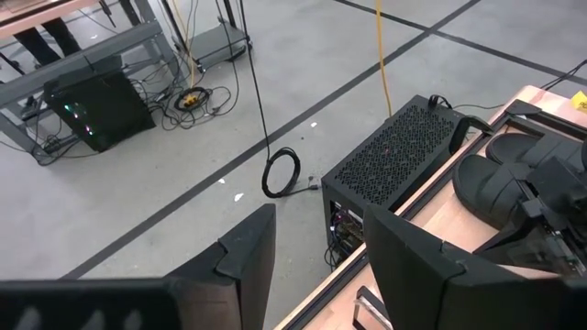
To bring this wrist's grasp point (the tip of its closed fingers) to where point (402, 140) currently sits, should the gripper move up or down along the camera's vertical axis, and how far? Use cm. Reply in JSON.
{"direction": "up", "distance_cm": 11.8}

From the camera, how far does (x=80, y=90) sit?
1.850 metres

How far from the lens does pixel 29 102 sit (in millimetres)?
2102

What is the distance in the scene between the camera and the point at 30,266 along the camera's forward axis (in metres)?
1.620

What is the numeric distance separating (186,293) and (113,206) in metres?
2.115

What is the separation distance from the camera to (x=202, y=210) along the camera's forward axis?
1.717m

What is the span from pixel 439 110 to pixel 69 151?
8.155 ft

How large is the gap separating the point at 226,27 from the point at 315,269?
239.1 cm

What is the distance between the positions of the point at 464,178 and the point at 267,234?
454mm

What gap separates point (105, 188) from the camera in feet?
6.307

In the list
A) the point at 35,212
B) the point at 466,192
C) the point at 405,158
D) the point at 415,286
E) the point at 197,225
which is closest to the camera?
the point at 415,286

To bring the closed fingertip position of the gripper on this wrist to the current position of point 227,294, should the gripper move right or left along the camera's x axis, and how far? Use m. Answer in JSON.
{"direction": "left", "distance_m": 0.022}

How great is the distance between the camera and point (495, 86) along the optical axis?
208.4 cm

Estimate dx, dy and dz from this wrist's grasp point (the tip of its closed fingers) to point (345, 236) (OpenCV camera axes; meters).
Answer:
(0.186, 0.251, 1.062)

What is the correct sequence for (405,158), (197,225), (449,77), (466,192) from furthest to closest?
(449,77), (197,225), (405,158), (466,192)

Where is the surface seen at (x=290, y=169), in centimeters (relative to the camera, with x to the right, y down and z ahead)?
(-3.2, 0.9, 178.2)

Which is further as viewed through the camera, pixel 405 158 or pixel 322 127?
pixel 322 127

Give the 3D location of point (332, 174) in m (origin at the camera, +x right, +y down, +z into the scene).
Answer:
(0.128, 0.024, 1.036)

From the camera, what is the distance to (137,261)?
5.114 ft

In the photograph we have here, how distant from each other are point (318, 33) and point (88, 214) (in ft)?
7.848

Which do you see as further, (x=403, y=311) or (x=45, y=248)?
(x=45, y=248)

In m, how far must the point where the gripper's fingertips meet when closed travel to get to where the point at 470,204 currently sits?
0.404

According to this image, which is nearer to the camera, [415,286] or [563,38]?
[415,286]

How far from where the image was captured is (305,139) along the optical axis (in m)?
1.973

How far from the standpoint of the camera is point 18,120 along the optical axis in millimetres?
2041

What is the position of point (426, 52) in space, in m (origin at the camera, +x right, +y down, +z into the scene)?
(1.074, -0.948, 2.429)

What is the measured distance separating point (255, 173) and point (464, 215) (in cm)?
149.4
